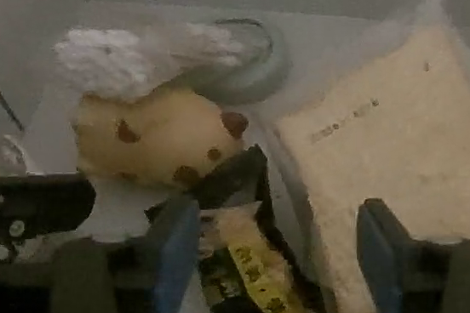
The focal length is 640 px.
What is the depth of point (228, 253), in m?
0.225
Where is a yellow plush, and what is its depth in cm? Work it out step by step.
Pixel: (168, 138)
Edges: (75, 128), (241, 143)
Apparent span = √((241 − 75)² + (143 − 128)²) = 167 px
Real span ≈ 7.4 cm
Depth = focal length × real span / apparent span = 640 × 7.4 / 167 = 28.4 cm
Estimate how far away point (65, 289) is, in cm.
8.0
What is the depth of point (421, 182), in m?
0.200
